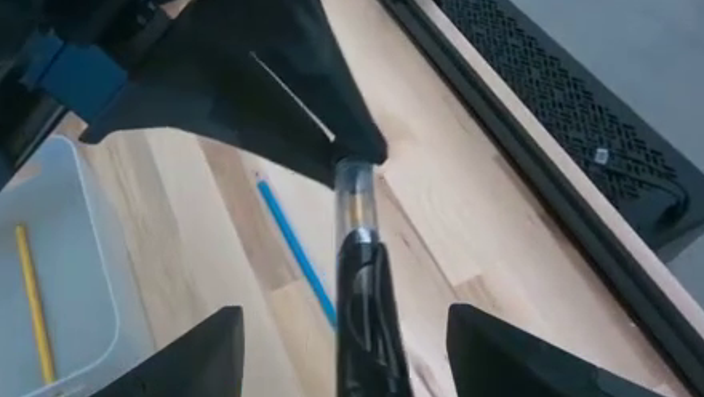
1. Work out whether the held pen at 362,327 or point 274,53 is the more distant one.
Measured from the camera, the farther of the held pen at 362,327 and point 274,53 is point 274,53.
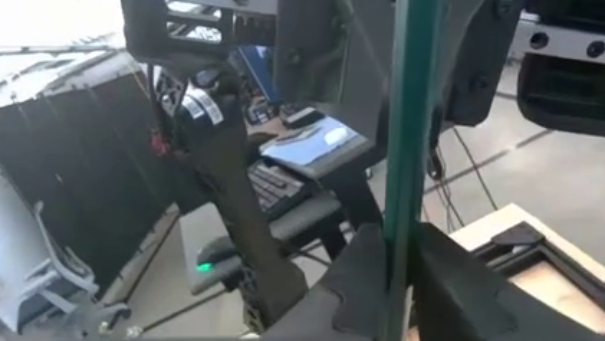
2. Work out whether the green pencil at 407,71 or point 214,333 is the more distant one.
Measured from the camera, the farther of the green pencil at 407,71 and point 214,333 is point 214,333.
